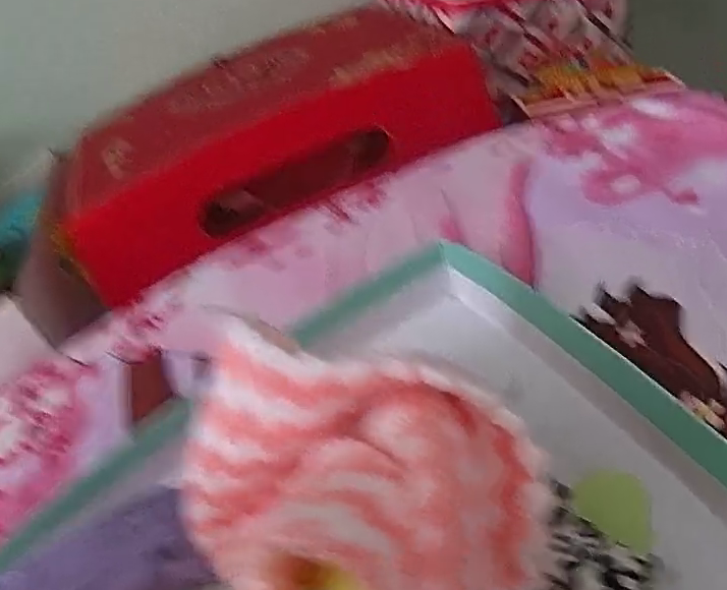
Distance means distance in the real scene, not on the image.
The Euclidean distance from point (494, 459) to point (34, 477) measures 27.1 cm.
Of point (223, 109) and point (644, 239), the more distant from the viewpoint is point (223, 109).
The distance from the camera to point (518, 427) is 14.6 cm.
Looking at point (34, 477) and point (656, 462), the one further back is point (34, 477).
